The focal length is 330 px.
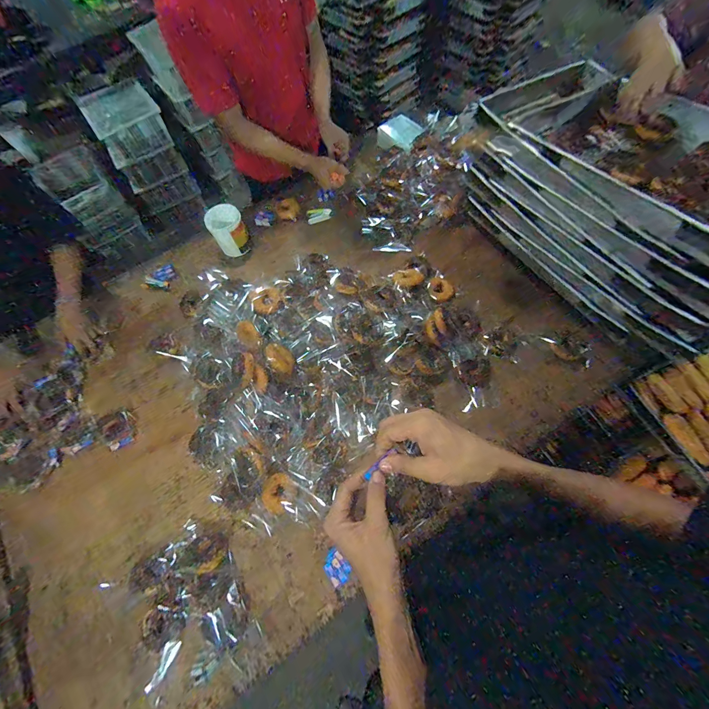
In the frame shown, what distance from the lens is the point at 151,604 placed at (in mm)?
699

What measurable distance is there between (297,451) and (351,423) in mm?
144

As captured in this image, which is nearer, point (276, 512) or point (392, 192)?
point (276, 512)

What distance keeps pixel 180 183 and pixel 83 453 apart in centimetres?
82.5

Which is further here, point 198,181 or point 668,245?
point 198,181

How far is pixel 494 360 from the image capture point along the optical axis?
86.9 cm

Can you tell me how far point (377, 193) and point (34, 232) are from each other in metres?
0.974

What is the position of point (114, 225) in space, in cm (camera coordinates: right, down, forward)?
(-72.9, -39.3, 100.9)

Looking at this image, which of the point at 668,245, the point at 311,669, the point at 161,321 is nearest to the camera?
the point at 668,245

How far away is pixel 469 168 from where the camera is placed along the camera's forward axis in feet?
3.020

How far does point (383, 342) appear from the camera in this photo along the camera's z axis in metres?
0.860

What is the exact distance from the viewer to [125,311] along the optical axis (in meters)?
1.014

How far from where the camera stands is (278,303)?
0.935 meters

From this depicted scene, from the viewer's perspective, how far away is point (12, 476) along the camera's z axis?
0.802 meters

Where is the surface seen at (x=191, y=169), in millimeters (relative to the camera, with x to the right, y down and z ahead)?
(-511, -577, 1037)

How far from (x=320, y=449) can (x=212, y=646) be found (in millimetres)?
440

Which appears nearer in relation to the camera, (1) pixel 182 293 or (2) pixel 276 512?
(2) pixel 276 512

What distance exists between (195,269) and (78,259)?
306 millimetres

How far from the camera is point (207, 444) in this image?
835 millimetres

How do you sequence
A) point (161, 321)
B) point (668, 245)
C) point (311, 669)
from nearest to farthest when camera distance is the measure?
point (668, 245) < point (311, 669) < point (161, 321)

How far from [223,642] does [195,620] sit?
74 mm

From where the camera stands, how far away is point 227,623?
68.8 centimetres

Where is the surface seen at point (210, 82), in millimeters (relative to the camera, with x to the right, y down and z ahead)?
(-397, -748, 914)
